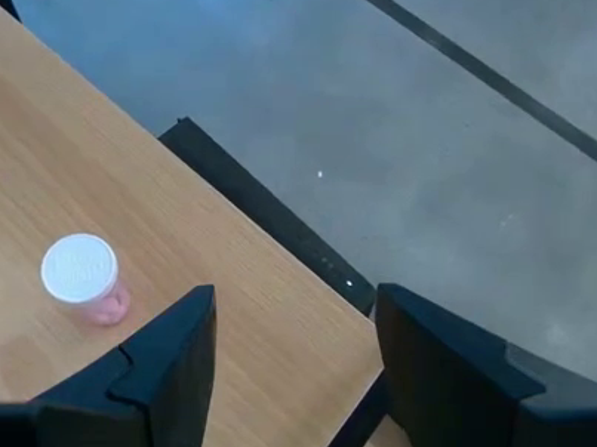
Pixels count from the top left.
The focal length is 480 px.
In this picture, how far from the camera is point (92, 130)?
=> approximately 0.25 m
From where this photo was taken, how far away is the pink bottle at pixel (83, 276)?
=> approximately 0.17 m
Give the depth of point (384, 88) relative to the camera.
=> approximately 1.57 m
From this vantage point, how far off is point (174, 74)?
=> approximately 1.44 m
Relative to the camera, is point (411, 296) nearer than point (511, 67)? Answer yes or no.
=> yes
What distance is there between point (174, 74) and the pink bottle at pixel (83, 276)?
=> approximately 1.40 m
